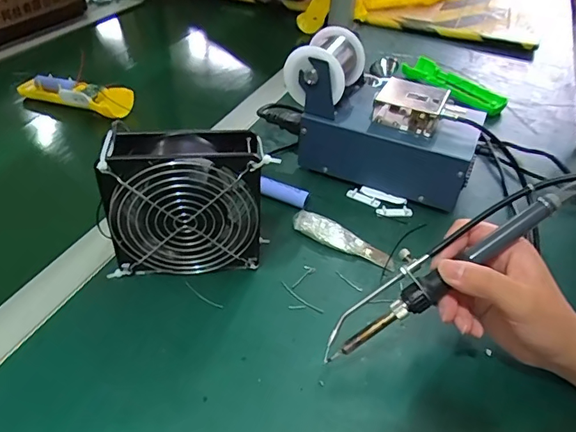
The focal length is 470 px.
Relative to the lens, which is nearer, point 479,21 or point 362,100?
point 362,100

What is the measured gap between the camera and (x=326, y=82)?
47.1cm

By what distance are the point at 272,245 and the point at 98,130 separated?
0.350m

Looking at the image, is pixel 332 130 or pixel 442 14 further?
pixel 442 14

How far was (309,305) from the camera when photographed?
398mm

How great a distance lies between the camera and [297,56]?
472 millimetres

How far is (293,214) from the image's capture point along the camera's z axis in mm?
485

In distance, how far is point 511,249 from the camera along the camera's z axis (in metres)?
0.322

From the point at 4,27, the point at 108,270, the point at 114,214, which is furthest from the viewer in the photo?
the point at 4,27

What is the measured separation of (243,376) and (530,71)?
28.00 inches

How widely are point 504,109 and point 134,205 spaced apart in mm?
547

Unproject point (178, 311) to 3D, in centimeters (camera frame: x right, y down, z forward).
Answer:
(-8.9, 7.7, 38.2)

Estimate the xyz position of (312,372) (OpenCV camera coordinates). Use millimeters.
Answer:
(18, 116, 350)

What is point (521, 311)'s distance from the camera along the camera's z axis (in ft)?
0.984

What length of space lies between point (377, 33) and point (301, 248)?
58.3cm

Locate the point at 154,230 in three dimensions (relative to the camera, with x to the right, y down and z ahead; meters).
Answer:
(-0.107, 0.012, 0.378)

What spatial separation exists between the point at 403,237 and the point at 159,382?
0.263 metres

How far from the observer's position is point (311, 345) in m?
0.368

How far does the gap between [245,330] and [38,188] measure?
1.892 feet

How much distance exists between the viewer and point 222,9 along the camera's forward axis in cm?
102.7

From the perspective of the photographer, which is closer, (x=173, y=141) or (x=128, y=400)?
(x=128, y=400)

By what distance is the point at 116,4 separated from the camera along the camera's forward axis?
96.8 cm

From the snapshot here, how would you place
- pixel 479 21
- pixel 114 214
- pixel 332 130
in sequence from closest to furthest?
pixel 114 214, pixel 332 130, pixel 479 21
